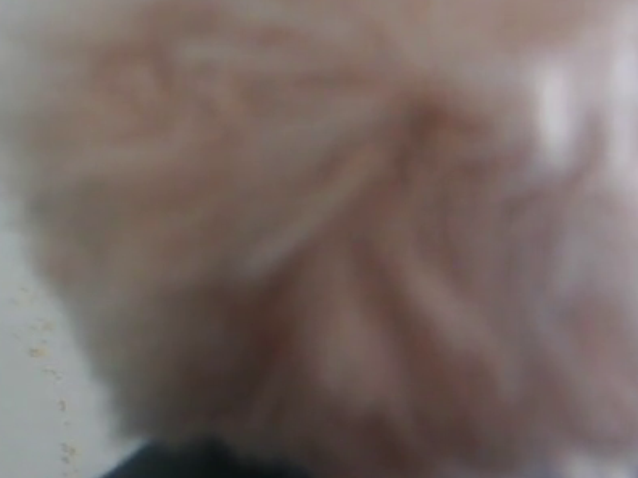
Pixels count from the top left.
In this picture, how far from the camera is the spot at pixel (339, 23) (cm)? Leave out the unit. -> 7.6
I need to know if the spot at pixel (484, 235) is closer than 4.5 cm to the camera. -> No
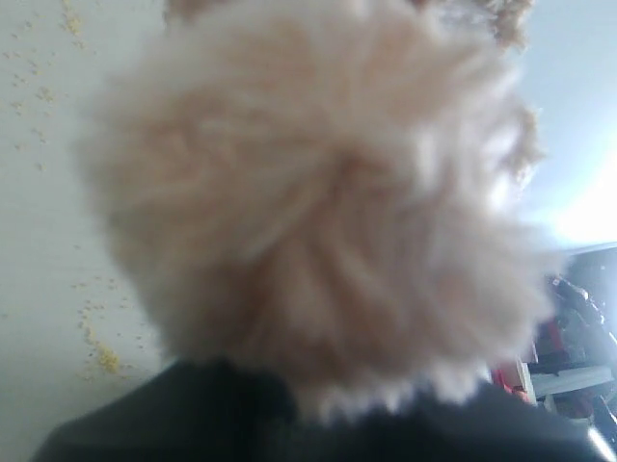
In this picture, how far from the camera is the spot at pixel (573, 369) (cm)? Leave out the unit. -> 311.6
I need to know if the spot at pixel (561, 35) is closer than 100 cm to the camera. -> Yes
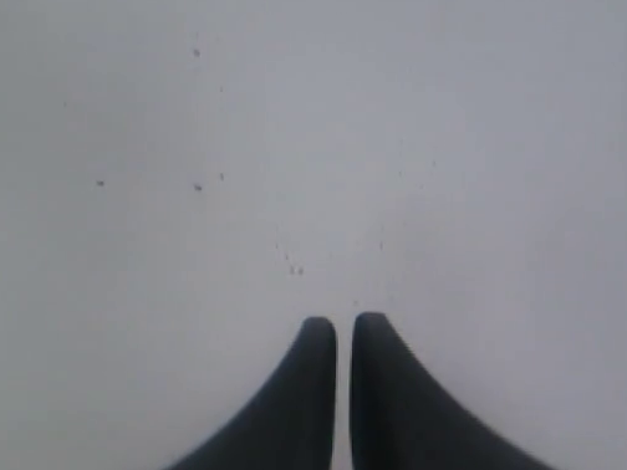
In this picture, how far from the camera is the spot at pixel (189, 394) (cm)? Leave out the unit. -> 67.2
I need to know if the spot at pixel (356, 276) is closer than 40 cm to the camera. -> No
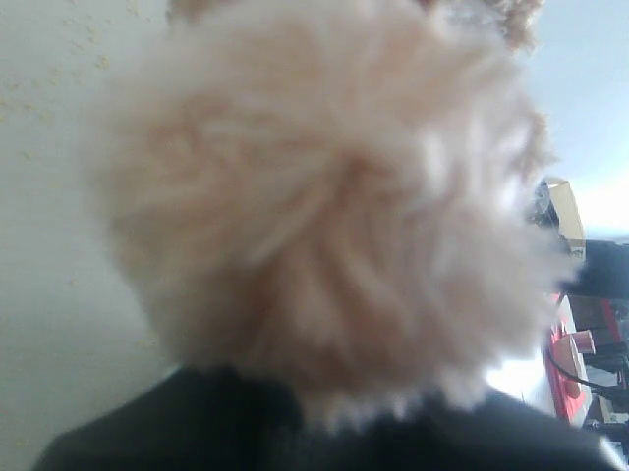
In this picture, how far from the camera is the spot at pixel (17, 201) (cm)? Leave out the unit. -> 19.9
I need to know if the spot at pixel (78, 301) is closer than 9 cm to the camera. -> No
